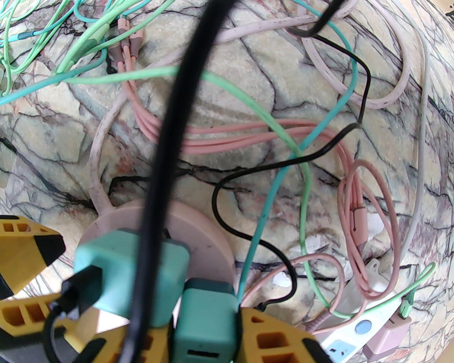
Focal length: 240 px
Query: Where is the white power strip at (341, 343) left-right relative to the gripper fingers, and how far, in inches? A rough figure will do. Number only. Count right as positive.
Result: +4
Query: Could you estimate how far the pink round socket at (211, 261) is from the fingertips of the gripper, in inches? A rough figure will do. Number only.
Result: 1
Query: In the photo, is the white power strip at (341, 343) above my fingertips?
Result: No
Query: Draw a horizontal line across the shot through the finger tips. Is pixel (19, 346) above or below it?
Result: Below
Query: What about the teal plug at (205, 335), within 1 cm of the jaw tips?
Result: No
